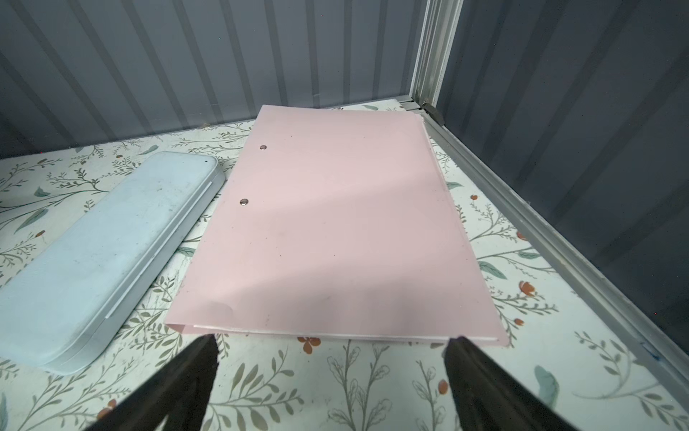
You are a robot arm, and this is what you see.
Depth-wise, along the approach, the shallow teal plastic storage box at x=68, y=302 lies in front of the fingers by 2.3in.
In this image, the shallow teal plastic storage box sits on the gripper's left.
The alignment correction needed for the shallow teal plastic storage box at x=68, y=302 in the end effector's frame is 7.2in left and 1.5in down.
